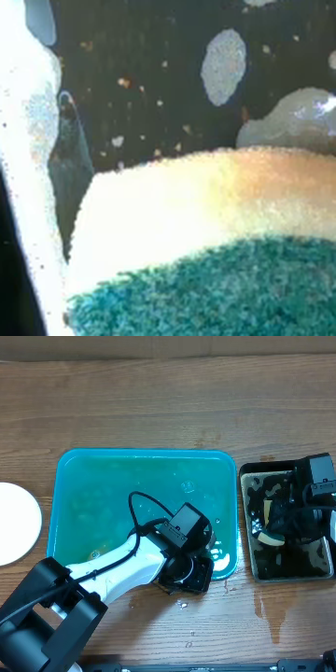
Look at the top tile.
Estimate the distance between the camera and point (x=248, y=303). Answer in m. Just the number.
0.079
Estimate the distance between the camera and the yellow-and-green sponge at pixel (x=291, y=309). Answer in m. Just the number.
0.078
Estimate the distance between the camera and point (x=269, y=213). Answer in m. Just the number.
0.079
